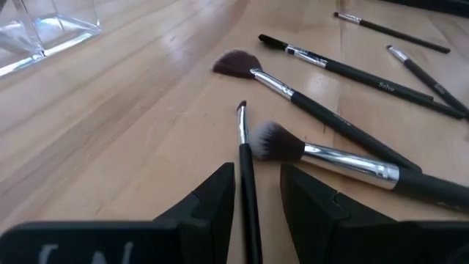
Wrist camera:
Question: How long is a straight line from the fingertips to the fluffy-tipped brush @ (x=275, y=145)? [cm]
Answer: 1.7 cm.

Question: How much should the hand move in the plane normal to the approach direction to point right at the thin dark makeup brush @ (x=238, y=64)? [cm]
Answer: Left: 0.9 cm; up: 4.4 cm.

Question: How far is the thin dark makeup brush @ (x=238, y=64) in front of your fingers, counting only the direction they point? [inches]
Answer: 3.1 in.

